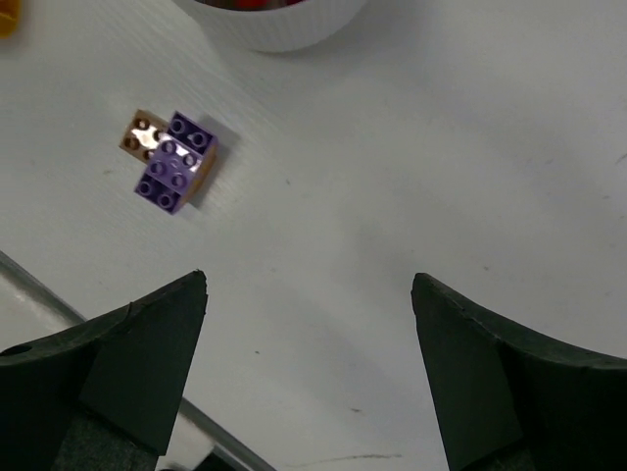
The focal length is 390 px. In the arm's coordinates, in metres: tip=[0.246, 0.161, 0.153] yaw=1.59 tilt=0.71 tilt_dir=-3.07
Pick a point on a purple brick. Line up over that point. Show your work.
Purple brick: pixel (173, 162)
Spot straight below the gripper: (325, 226)
Error right in the image ≈ -0.100 m
Error up in the image ≈ 0.048 m
Image right, in the arm's axes = (cos(yaw), sin(yaw)) = (cos(1.59), sin(1.59)) = (-0.019, 1.000)
Image up, in the arm's axes = (-sin(yaw), cos(yaw)) = (-1.000, -0.019)
Move = error right * image right + error up * image up = -0.100 * (-0.019, 1.000) + 0.048 * (-1.000, -0.019) = (-0.046, -0.101) m
Target = tip + move = (0.246, 0.161) + (-0.046, -0.101) = (0.200, 0.060) m
Distance to move = sqrt((-0.046)^2 + (-0.101)^2) = 0.111 m
Lined up to begin with (within 0.02 m)? 0.111 >= 0.02, so no
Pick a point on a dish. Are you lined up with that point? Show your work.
Dish: pixel (284, 26)
Spot straight below the gripper: (325, 226)
Error right in the image ≈ -0.017 m
Error up in the image ≈ 0.114 m
Image right, in the arm's axes = (cos(yaw), sin(yaw)) = (cos(1.59), sin(1.59)) = (-0.019, 1.000)
Image up, in the arm's axes = (-sin(yaw), cos(yaw)) = (-1.000, -0.019)
Move = error right * image right + error up * image up = -0.017 * (-0.019, 1.000) + 0.114 * (-1.000, -0.019) = (-0.114, -0.019) m
Target = tip + move = (0.246, 0.161) + (-0.114, -0.019) = (0.132, 0.142) m
Distance to move = sqrt((-0.114)^2 + (-0.019)^2) = 0.116 m
Lined up (within 0.02 m)? 0.116 >= 0.02, so no
